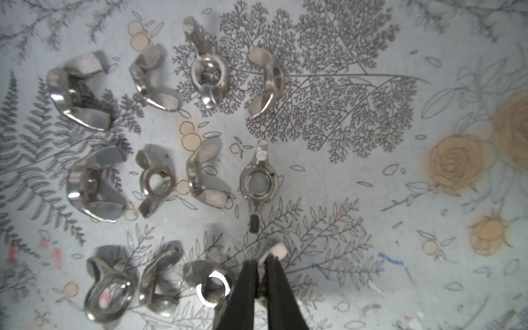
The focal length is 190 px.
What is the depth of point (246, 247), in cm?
10.2
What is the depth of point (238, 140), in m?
0.10
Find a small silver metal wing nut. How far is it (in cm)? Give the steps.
Location: (81, 68)
Edge pixels: (72, 59), (82, 124)
Span in the image = sqrt((82 - 72)^2 + (124 - 59)^2) = 66 px
Actual span ≈ 3.2 cm
Depth = focal length * actual span / span in the image = 190 * 3.2 / 66 = 9.2 cm
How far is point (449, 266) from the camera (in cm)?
9.8
